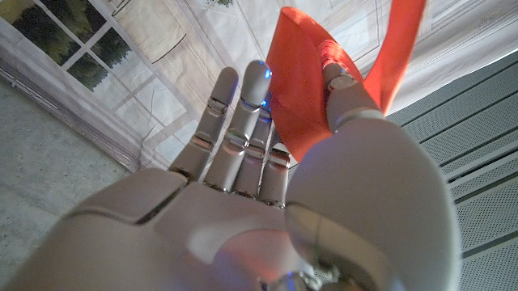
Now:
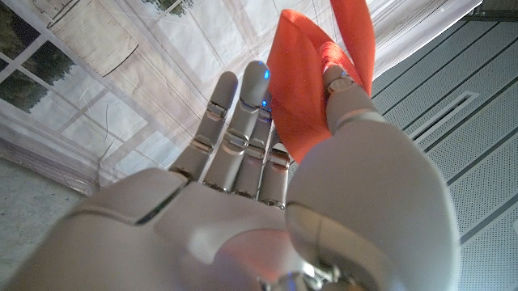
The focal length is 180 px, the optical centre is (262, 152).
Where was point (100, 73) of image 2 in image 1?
[150, 60]
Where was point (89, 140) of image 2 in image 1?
[136, 121]
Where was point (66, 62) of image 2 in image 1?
[124, 48]
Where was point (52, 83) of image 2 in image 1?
[111, 66]
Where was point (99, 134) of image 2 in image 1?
[145, 116]
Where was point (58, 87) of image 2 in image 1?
[116, 70]
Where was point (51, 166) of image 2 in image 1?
[105, 139]
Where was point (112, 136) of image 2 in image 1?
[155, 119]
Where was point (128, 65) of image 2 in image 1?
[175, 54]
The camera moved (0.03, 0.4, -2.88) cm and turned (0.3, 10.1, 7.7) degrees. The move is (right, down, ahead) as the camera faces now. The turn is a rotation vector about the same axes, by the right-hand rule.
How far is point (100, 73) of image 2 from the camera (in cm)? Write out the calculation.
Same point in image 1: (150, 60)
Lens distortion: small, but non-square pixels can throw off triangulation
Depth by eye ≈ 42.3 cm
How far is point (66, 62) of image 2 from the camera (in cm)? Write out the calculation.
Same point in image 1: (124, 48)
Lens distortion: small, but non-square pixels can throw off triangulation
Depth by eye ≈ 39.5 cm
